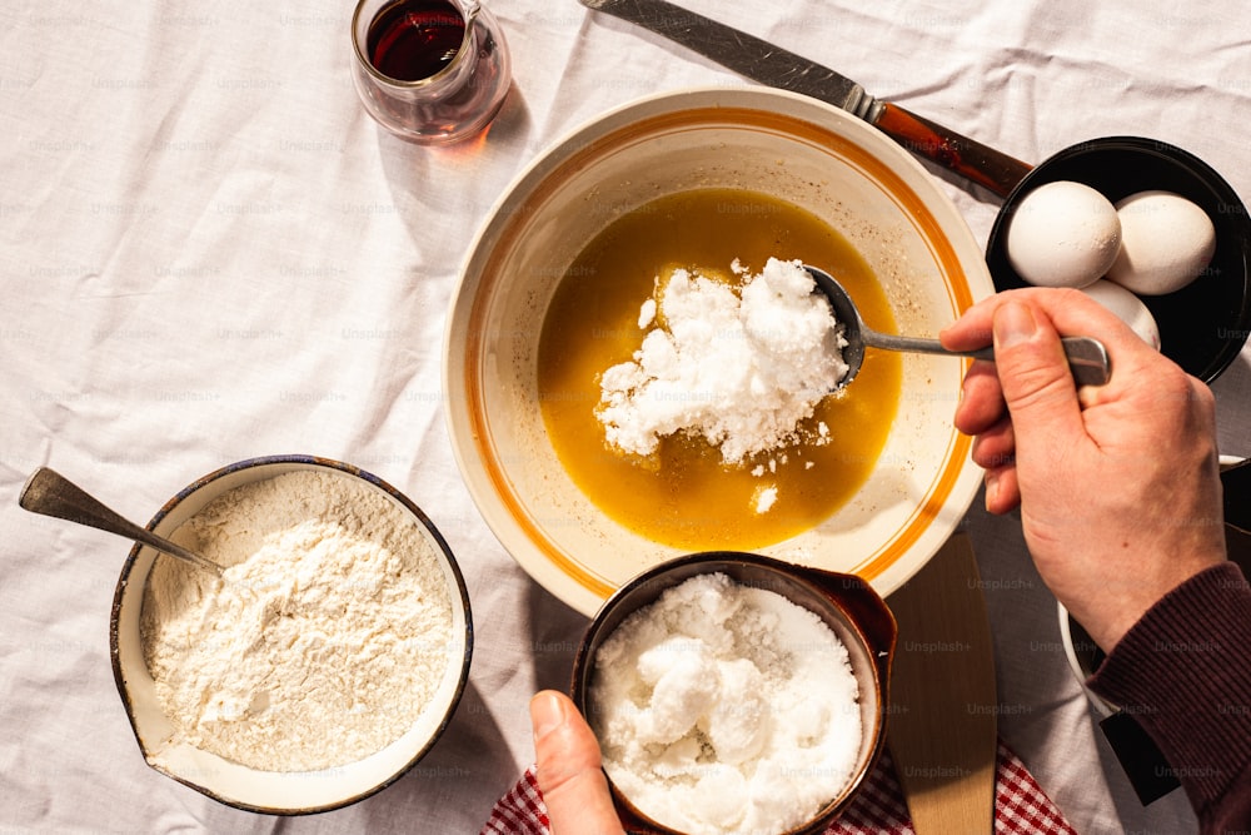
How far back from the lens is the white egg at [1062, 235] in millimeters? Leave out the unit. -> 491
For this image, determine the depth of the blue rimmed flour bowl at [240, 775]. I need it in millimeters. Leave out the unit. -> 503
Find the distance between the metal spoon at [863, 334] and the camera. I need it in millimeters. Leave out the unit. -> 516
